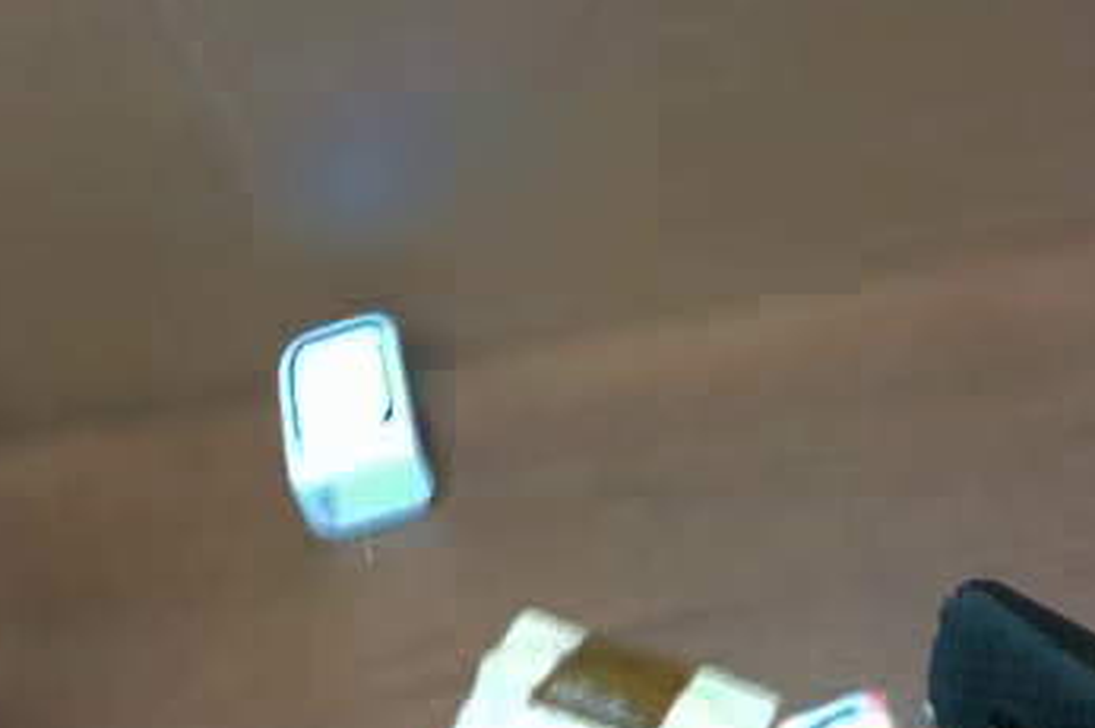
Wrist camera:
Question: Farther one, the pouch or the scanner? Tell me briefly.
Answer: the scanner

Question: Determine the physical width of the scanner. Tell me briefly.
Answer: Probably around 0.095 m.

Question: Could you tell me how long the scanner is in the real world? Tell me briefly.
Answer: About 0.152 m.

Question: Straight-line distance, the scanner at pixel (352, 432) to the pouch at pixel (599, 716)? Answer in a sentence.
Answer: It comes to 0.250 m.

